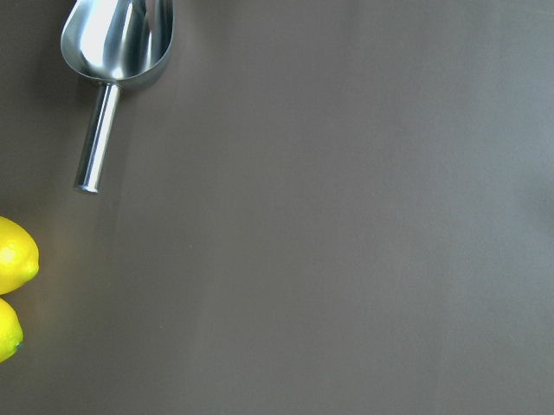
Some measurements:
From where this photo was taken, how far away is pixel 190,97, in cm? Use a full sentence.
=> Pixel 190,97 is at a depth of 38.7 centimeters.
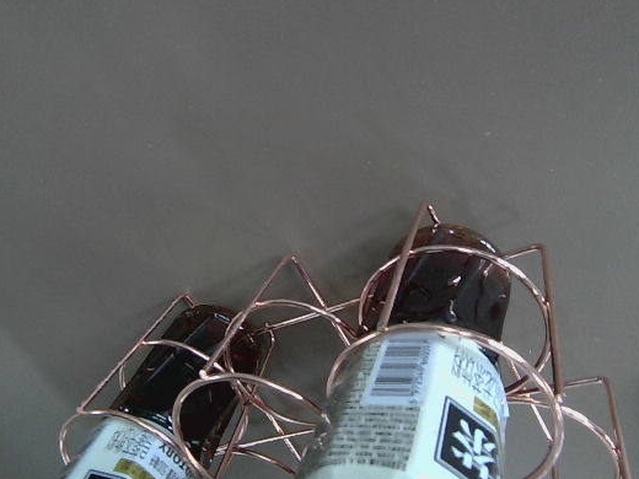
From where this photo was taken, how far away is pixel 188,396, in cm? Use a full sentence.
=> Pixel 188,396 is at a depth of 31.1 centimeters.
